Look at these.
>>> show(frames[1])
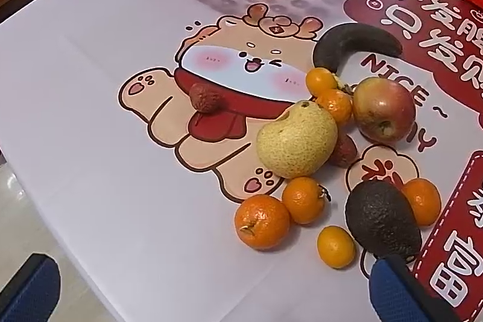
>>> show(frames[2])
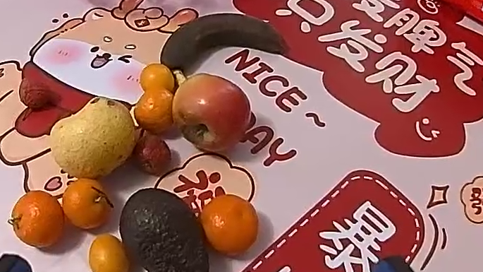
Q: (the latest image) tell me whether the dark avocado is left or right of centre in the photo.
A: Left
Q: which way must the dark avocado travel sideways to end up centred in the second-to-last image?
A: Left
